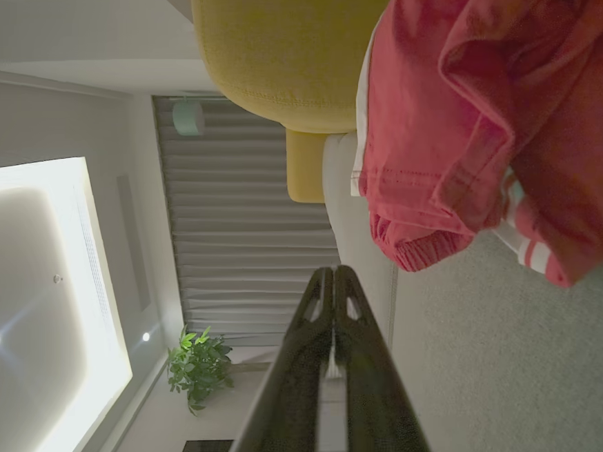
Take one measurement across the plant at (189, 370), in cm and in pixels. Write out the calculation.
True span: about 70.0 cm
Opposite edges: (171, 385), (224, 345)
Apparent span = sqrt((224 - 171)^2 + (385 - 345)^2) = 66 px
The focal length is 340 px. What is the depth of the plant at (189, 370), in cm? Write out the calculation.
Distance = focal length * true span / apparent span = 340 * 70.0 / 66 = 360.6 cm
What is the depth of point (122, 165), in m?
3.47
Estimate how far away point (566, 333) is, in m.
0.15
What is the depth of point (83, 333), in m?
2.88
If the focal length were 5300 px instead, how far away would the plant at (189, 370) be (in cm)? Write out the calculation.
Distance = focal length * true span / apparent span = 5300 * 70.0 / 66 = 5621.2 cm
